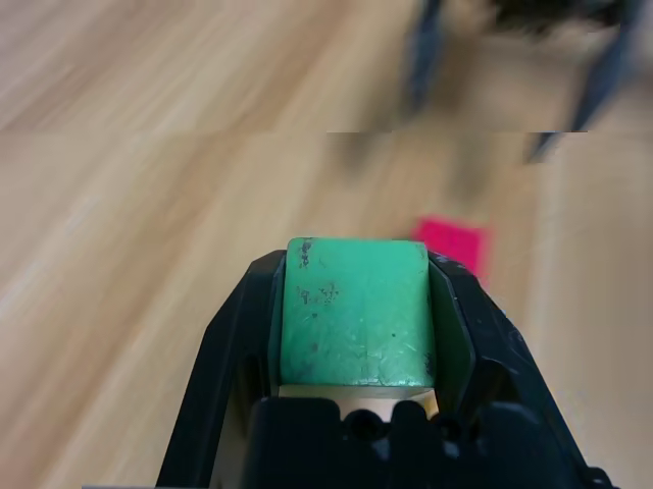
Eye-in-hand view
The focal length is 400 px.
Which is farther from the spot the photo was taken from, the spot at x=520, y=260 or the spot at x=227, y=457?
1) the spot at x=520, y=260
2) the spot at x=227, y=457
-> 1)
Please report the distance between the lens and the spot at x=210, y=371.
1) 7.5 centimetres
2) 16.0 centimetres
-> 1)
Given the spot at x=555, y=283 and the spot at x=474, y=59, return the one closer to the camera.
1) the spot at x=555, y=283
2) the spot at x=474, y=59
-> 1)
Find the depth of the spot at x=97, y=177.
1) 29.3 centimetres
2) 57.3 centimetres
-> 1)
